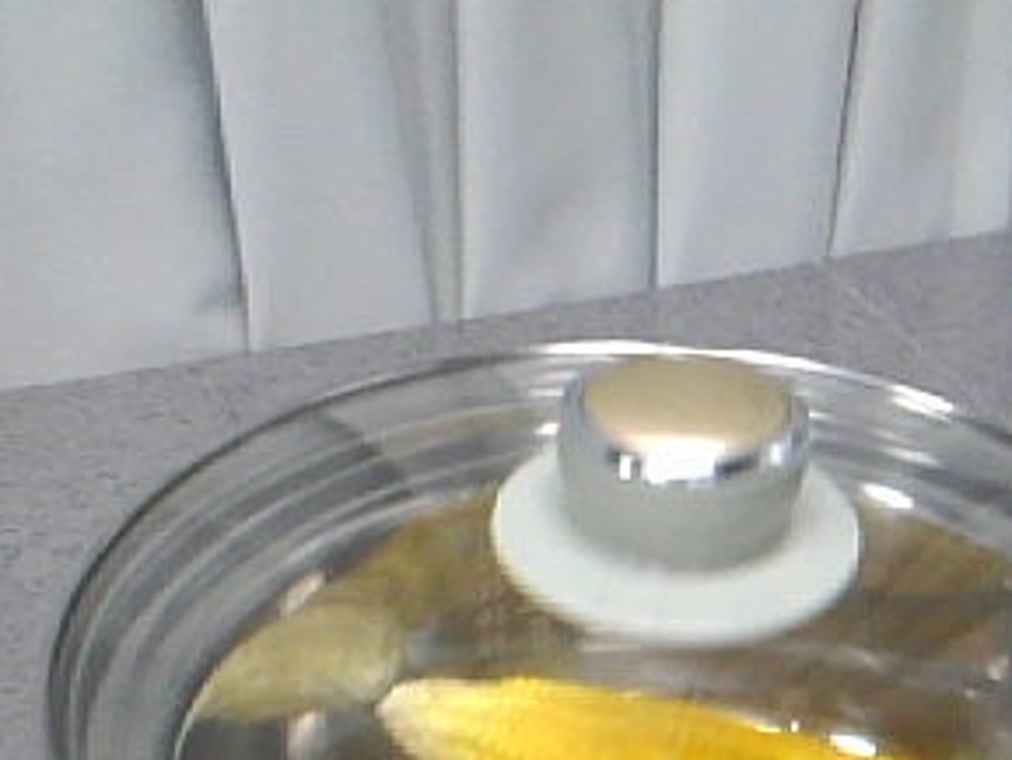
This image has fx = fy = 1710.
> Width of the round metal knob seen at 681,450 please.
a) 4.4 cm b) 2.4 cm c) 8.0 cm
a)
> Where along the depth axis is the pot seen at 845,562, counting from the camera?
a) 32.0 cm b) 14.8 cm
a)
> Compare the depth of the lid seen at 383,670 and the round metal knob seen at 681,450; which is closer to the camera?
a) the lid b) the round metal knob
b)
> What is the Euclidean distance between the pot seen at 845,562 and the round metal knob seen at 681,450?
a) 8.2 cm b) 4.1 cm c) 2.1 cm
b)
